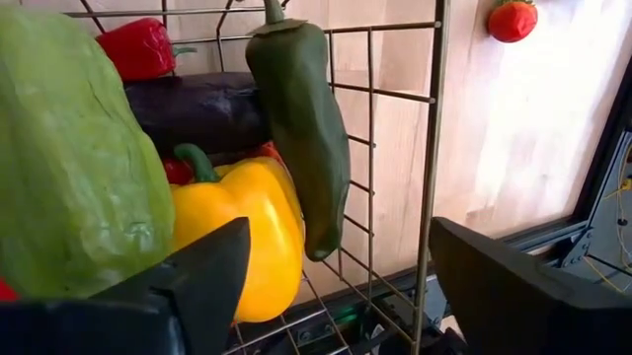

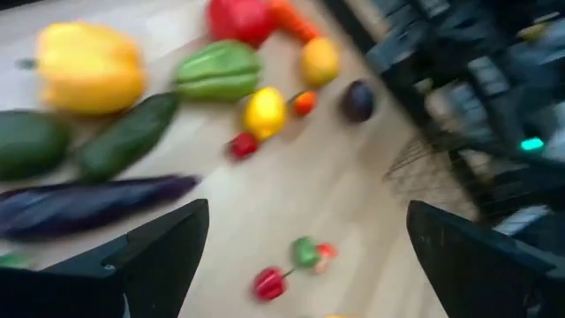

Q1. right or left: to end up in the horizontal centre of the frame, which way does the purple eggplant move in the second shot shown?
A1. right

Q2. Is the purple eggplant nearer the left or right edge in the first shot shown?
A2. left

